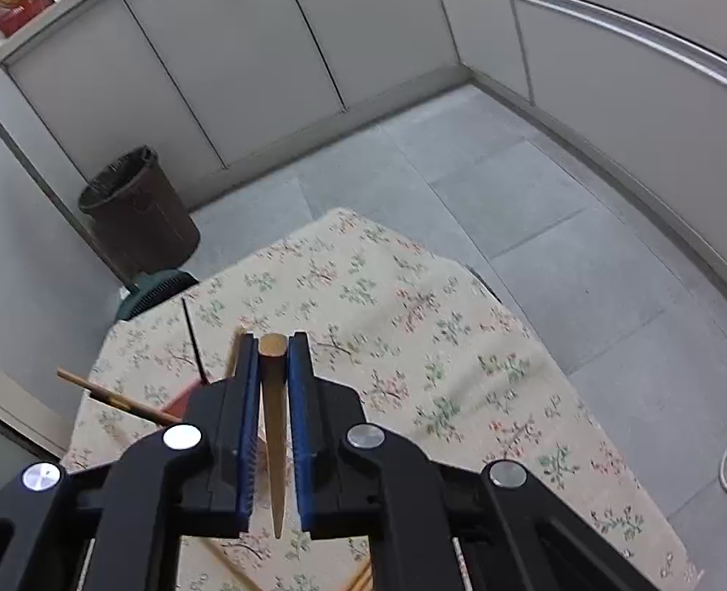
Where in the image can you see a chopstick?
(273, 436)

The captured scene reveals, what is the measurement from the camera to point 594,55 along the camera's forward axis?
2.225 feet

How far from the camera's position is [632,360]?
25.80 inches

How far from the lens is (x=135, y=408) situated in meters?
0.392

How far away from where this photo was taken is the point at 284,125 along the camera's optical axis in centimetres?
125.8

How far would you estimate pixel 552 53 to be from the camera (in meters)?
0.805

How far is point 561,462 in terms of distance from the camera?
1.209 ft

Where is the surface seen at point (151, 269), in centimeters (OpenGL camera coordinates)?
(-58.2, 6.4, -115.8)

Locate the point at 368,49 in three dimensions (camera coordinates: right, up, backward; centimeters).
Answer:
(3.7, 69.6, -116.9)

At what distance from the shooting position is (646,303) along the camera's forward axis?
70.5cm

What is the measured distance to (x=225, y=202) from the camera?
133.6cm

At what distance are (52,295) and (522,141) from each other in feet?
3.937

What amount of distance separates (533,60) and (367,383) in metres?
0.834

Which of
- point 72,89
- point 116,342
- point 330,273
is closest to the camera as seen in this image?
point 330,273

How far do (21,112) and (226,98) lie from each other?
593 mm

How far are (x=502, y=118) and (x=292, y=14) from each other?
645mm

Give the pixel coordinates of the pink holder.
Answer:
(179, 403)

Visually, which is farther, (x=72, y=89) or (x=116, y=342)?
(x=72, y=89)

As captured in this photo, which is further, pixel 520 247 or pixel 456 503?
pixel 520 247
